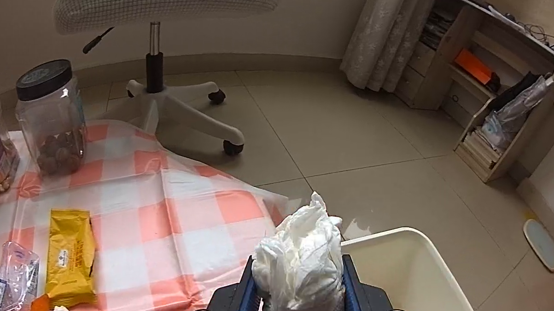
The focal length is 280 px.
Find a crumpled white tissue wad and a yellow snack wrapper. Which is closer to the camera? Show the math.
Crumpled white tissue wad: pixel (301, 282), depth ≈ 9.1 cm
Yellow snack wrapper: pixel (71, 259), depth ≈ 25.1 cm
Comparison: 9.1 < 25.1
Closer to the camera: crumpled white tissue wad
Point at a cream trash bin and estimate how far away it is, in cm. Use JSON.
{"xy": [426, 254], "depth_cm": 42.0}
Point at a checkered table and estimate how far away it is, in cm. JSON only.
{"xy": [177, 212], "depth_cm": 34.6}
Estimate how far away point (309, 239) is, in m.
0.102
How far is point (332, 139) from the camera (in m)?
1.050
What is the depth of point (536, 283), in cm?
78.2
